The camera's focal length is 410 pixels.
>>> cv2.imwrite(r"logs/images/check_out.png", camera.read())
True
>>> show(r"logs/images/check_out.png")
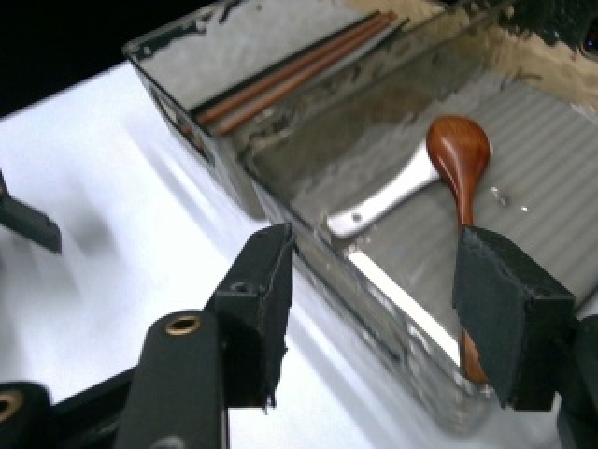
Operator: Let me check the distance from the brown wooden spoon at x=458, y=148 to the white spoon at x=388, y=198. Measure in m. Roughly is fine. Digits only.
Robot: 0.06
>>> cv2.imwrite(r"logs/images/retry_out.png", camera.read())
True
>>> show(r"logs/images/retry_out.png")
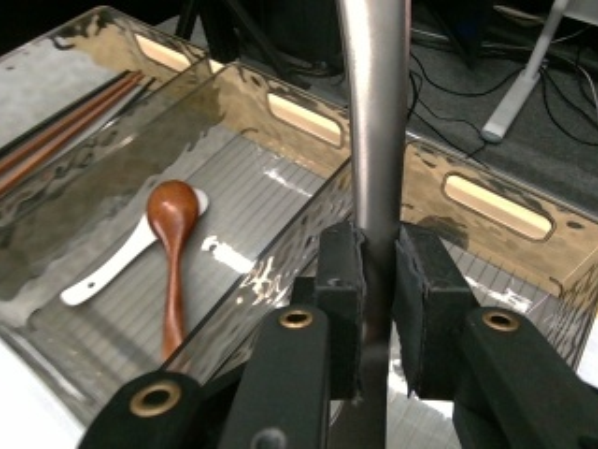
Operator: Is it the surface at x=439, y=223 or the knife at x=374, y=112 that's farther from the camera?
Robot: surface at x=439, y=223
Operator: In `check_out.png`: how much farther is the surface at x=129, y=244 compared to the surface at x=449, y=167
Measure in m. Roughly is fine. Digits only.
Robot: 0.05
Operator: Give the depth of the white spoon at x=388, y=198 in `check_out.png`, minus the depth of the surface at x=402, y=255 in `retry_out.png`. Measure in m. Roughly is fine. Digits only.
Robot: 0.18
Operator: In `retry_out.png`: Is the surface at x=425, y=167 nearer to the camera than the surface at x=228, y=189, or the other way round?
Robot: surface at x=425, y=167
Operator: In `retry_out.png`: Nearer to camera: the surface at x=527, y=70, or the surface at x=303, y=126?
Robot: surface at x=303, y=126
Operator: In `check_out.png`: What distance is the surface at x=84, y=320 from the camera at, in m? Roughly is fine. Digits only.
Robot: 0.26
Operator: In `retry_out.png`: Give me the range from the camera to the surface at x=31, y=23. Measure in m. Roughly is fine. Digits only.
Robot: 0.61
